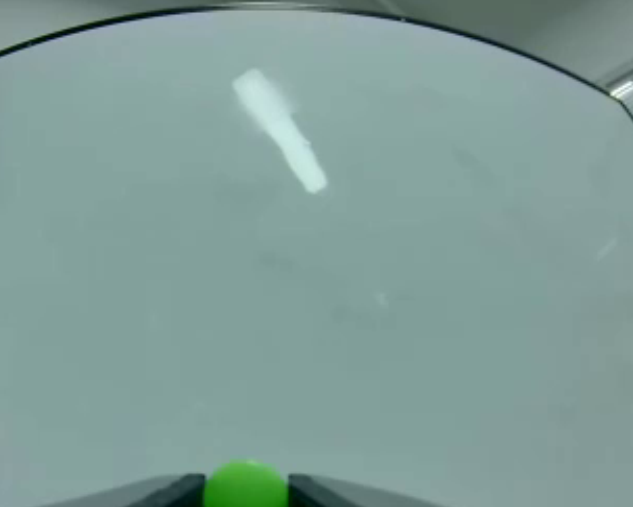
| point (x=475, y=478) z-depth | 16 cm |
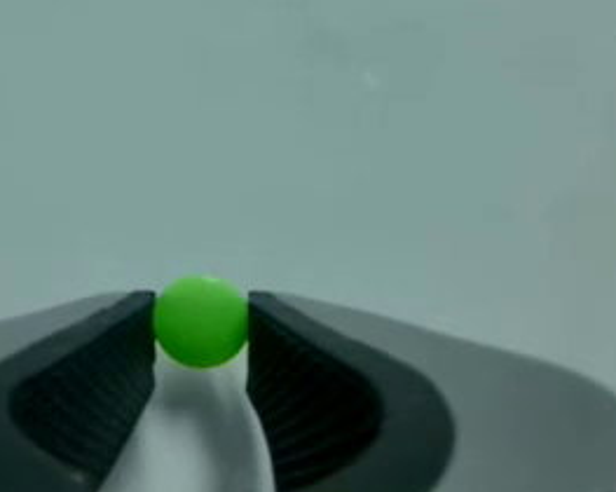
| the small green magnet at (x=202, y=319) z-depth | 11 cm |
